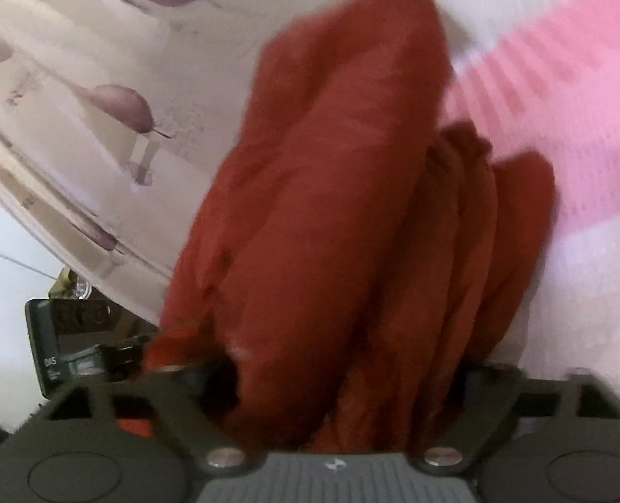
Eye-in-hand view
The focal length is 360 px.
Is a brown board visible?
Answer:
no
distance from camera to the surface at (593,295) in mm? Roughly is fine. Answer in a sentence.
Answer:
The camera is 122 mm from the surface at (593,295).
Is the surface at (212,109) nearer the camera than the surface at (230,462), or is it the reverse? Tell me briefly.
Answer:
The surface at (230,462), I think.
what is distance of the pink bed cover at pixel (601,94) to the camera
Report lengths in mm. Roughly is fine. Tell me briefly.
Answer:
173 mm.
